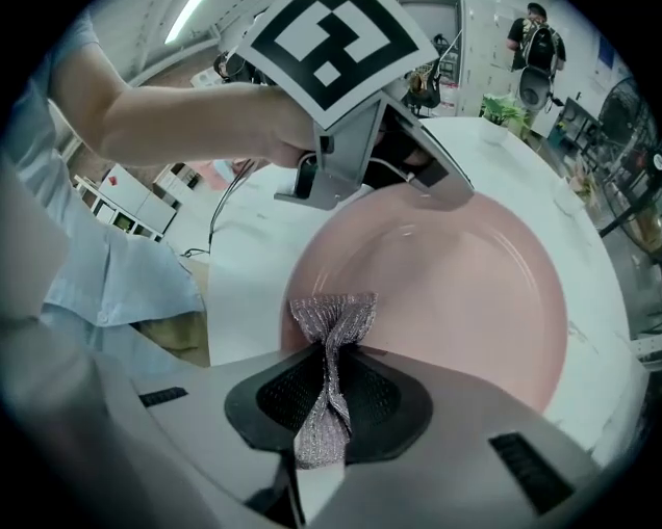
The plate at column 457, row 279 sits 4.7 inches from the camera.
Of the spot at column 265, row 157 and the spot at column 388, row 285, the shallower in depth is the spot at column 265, row 157.
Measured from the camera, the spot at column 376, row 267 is 5.5 inches away.
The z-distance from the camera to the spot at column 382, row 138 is 3.1 inches.
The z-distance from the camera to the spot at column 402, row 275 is 5.2 inches.
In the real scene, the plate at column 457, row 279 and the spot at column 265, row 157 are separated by 7.4 inches, point to point.
